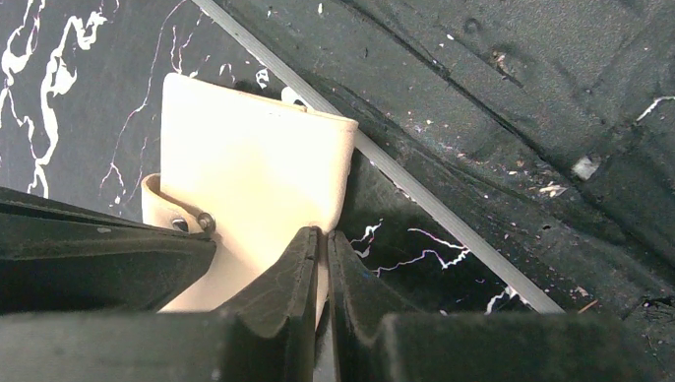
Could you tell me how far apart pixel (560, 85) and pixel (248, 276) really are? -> 0.119 metres
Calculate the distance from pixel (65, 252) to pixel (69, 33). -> 0.151 metres
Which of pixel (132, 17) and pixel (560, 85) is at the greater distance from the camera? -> pixel (132, 17)
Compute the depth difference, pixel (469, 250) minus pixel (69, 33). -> -0.073 metres
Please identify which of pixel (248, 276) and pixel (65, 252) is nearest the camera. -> pixel (65, 252)
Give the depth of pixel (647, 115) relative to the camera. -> 0.109 metres
